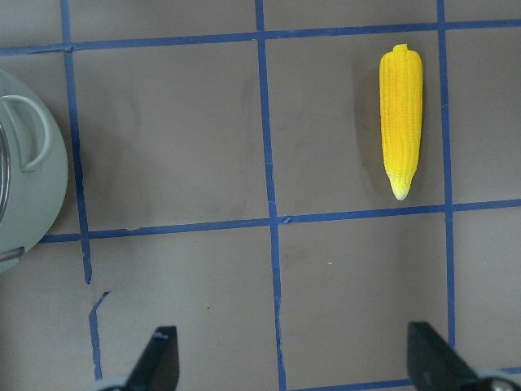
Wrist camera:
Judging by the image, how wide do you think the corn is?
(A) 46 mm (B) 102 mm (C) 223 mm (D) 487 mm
A

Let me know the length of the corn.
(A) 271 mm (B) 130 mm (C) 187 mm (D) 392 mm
C

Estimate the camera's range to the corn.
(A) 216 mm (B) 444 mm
B

